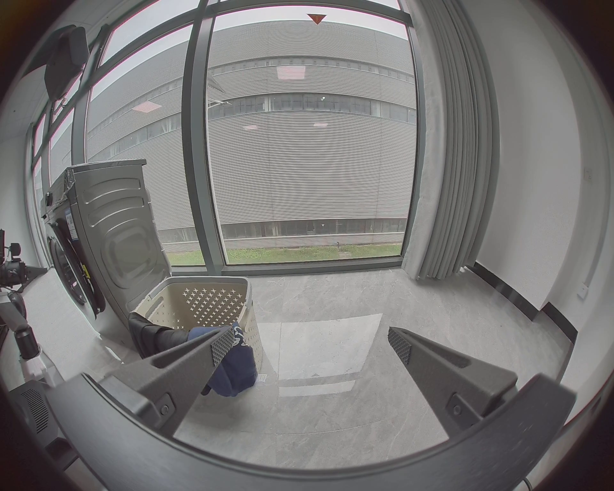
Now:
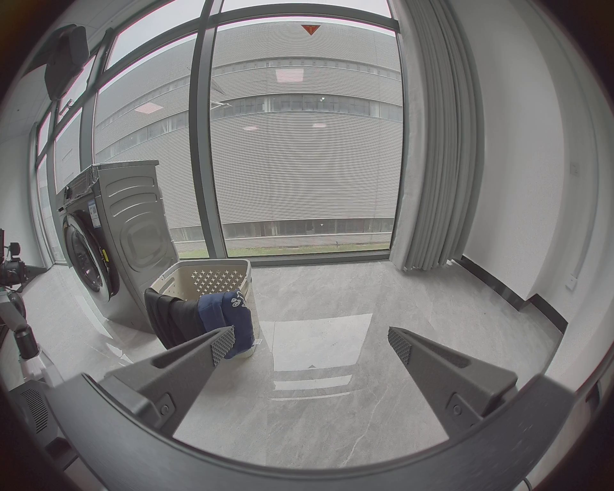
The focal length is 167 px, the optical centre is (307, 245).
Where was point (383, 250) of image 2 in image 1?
[394, 257]
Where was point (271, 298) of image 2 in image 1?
[275, 314]
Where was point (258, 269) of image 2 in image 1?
[259, 278]
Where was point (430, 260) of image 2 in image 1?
[445, 268]
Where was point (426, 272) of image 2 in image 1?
[440, 281]
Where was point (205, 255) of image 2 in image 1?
[201, 261]
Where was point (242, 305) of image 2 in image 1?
[241, 344]
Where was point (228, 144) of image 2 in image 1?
[226, 144]
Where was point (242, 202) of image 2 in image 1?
[241, 205]
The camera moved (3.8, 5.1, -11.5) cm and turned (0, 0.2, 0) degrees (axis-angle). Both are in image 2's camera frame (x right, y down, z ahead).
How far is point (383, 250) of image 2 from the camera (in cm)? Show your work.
In image 1: (394, 257)
Lens distortion: too large to triangulate
Estimated depth ≈ 141.5 cm
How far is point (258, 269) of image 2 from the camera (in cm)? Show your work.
In image 1: (259, 278)
Lens distortion: small
Without the rotation = (259, 278) rotated by (0, -0.2, 0) degrees = (258, 278)
Disparity in y = 278 - 269 = 9 px, too small to triangulate
Estimated depth ≈ 126.4 cm
